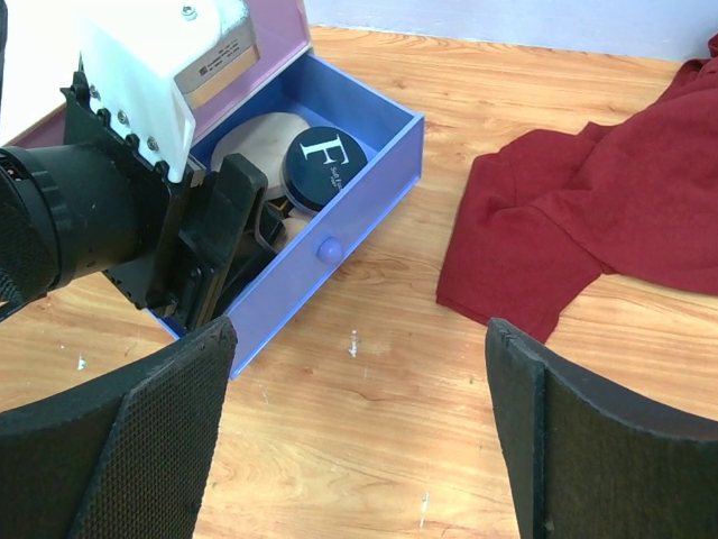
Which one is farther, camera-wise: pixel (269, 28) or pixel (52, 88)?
Pixel (269, 28)
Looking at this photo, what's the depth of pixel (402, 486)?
Approximately 0.380m
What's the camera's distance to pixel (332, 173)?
Approximately 0.356m
